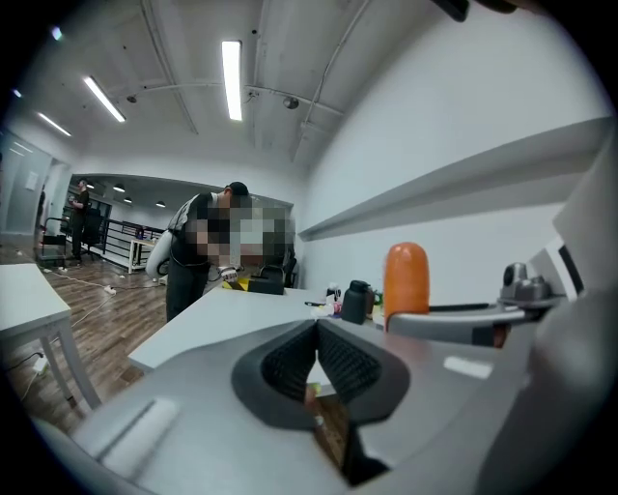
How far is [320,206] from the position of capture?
5.964ft

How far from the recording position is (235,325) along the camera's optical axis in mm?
463

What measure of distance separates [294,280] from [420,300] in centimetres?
264.8

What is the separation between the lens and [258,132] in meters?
2.234

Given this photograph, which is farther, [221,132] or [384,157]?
[221,132]

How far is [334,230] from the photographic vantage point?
1.653 metres

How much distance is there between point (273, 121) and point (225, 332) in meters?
2.972

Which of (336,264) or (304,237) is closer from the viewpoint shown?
(336,264)

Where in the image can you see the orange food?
(407, 277)

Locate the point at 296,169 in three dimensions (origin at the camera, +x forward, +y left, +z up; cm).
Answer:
(301.5, 30.8, 173.5)

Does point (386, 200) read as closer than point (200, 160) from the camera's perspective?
Yes

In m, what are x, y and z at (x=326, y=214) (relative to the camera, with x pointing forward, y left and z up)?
(1.547, -0.174, 0.360)

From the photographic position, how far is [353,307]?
25.57 inches

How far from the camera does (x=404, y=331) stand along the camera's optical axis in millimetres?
98

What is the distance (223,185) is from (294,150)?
5.279 ft

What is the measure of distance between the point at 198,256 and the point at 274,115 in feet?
8.110

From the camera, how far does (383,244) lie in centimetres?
89.6

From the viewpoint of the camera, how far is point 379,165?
836 millimetres
